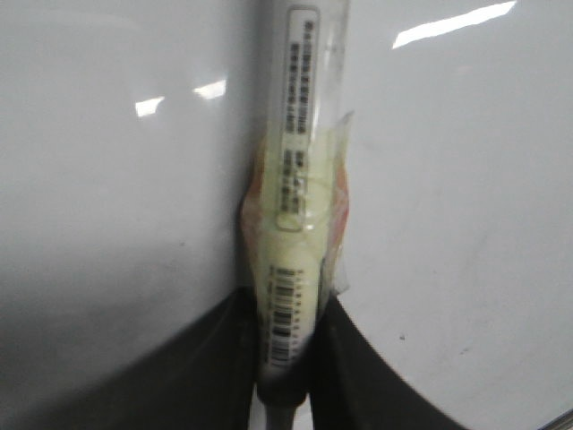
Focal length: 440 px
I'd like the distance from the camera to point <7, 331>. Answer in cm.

Approx. 10.3 centimeters.

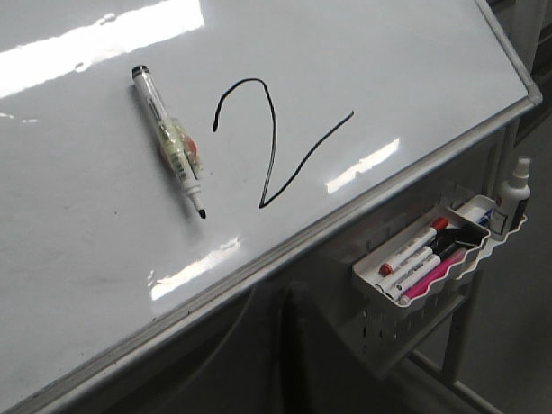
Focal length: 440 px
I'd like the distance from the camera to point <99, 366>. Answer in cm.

Approx. 32.0 centimeters.

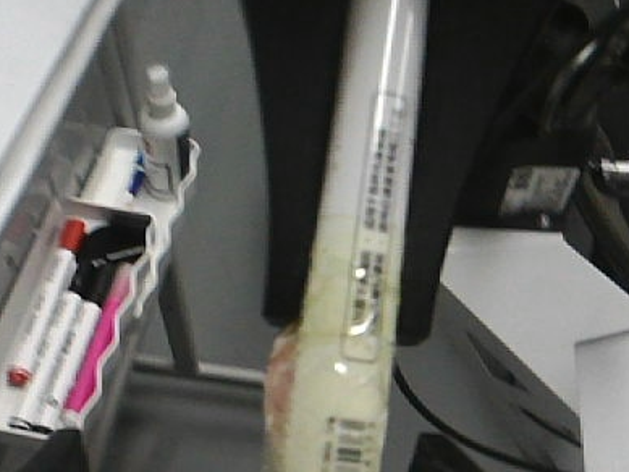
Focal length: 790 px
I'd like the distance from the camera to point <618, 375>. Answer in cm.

Approx. 21.1 centimeters.

